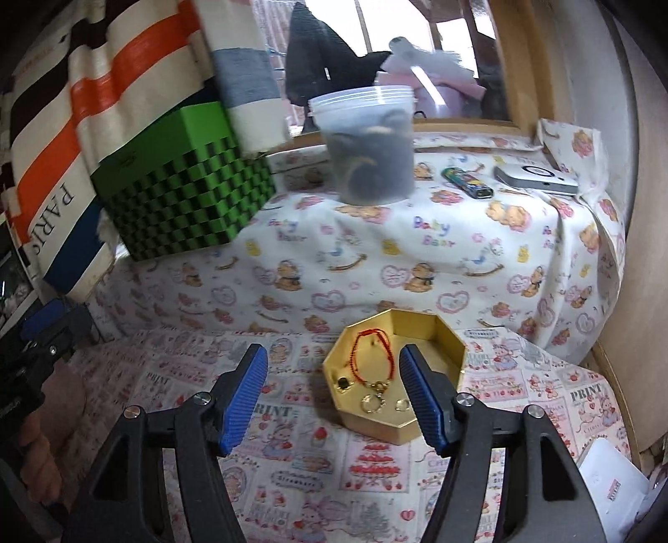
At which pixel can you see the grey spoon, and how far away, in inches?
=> I'd need a view that shows the grey spoon, and this one doesn't.
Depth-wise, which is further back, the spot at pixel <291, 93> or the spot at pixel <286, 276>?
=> The spot at pixel <291, 93>, by depth.
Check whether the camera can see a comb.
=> no
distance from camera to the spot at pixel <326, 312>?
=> 11 in.
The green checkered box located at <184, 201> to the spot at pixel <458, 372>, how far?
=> Estimated: 12 in.
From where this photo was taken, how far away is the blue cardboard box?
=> There isn't a blue cardboard box in this view.
